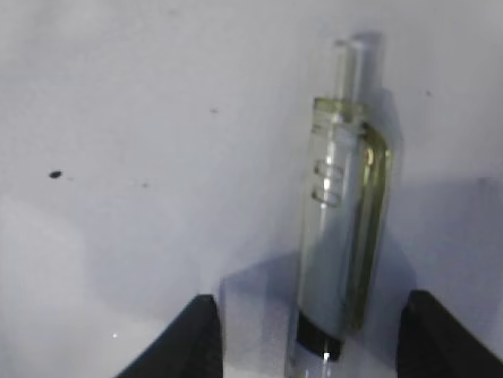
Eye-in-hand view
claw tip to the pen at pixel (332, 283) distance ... 1.4 cm
